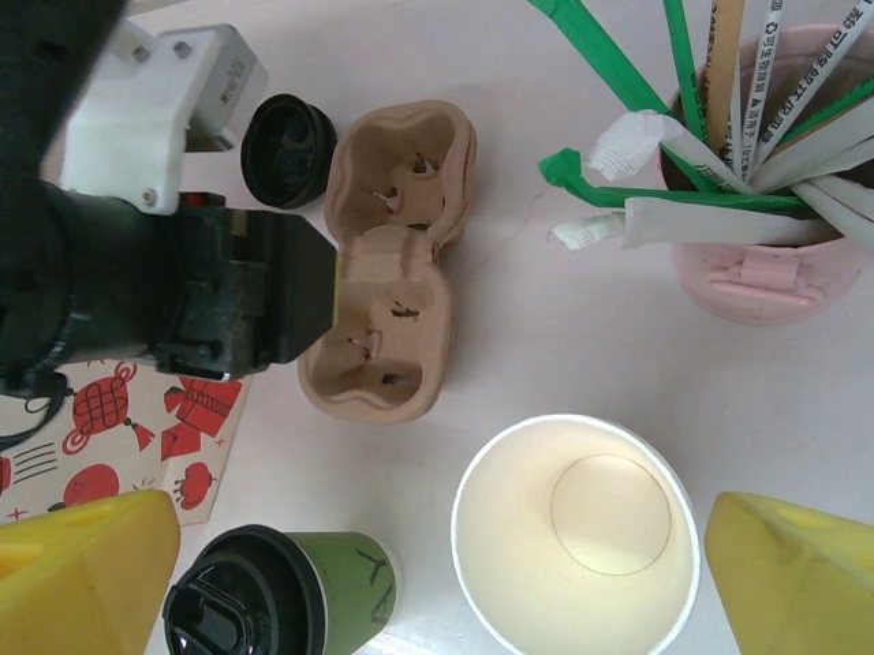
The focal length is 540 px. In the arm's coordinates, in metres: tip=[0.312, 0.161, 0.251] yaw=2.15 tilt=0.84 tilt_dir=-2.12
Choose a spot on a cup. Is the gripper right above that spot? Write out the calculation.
Cup: at (578, 549)
Spot straight below the gripper: (615, 492)
Offset right in the image: about -0.021 m
Offset up in the image: about -0.029 m
Image right, in the arm's axes = (cos(yaw), sin(yaw)) = (cos(2.15), sin(2.15)) = (-0.547, 0.837)
Image up, in the arm's axes = (-sin(yaw), cos(yaw)) = (-0.837, -0.547)
Move = offset right * image right + offset up * image up = -0.021 * (-0.547, 0.837) + (-0.029) * (-0.837, -0.547) = (0.036, -0.002) m
Target = tip + move = (0.312, 0.161) + (0.036, -0.002) = (0.348, 0.159) m
Distance to move = sqrt(0.036^2 + (-0.002)^2) = 0.036 m
Lined up (within 0.02 m)? 0.036 >= 0.02, so no
